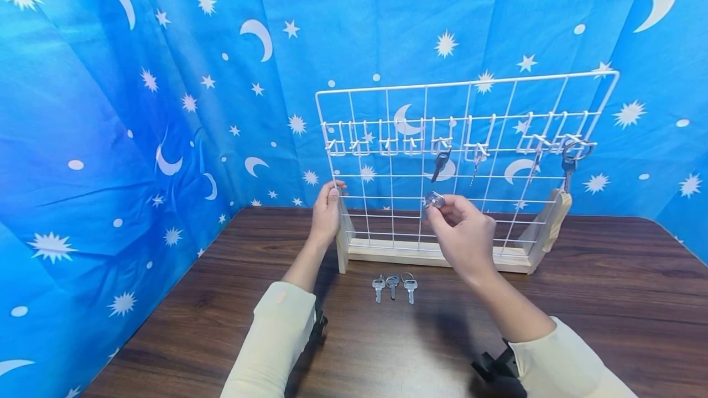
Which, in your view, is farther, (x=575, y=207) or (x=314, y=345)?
(x=575, y=207)

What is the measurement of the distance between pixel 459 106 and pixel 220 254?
64.7 cm

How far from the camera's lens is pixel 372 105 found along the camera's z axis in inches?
22.20

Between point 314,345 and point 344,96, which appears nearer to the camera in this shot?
point 314,345

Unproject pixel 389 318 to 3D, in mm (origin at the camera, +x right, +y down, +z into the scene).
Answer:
(68, 228, 454)

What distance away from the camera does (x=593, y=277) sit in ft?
1.540

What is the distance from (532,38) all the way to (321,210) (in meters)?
0.476

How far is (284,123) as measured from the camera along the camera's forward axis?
0.603 meters

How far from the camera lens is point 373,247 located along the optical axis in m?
0.561

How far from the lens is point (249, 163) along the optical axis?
0.706 metres

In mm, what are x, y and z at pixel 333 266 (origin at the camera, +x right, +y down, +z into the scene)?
(-34, 161, 567)

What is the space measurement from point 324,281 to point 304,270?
0.515 ft

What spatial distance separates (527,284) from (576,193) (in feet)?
0.921

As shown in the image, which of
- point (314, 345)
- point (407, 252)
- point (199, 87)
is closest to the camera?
point (314, 345)

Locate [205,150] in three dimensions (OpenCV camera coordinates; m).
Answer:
(-0.347, -0.130, 0.640)

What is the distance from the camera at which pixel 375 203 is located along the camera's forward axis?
2.319 feet

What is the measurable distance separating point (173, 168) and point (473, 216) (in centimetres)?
55.8

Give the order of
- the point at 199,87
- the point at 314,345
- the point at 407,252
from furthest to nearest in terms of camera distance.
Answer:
the point at 199,87 → the point at 407,252 → the point at 314,345

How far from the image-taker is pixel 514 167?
572 millimetres

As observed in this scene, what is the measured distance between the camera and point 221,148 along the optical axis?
0.678 meters

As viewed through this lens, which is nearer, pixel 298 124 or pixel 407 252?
pixel 407 252

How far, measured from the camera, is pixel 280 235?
0.673m

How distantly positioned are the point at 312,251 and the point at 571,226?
556 millimetres
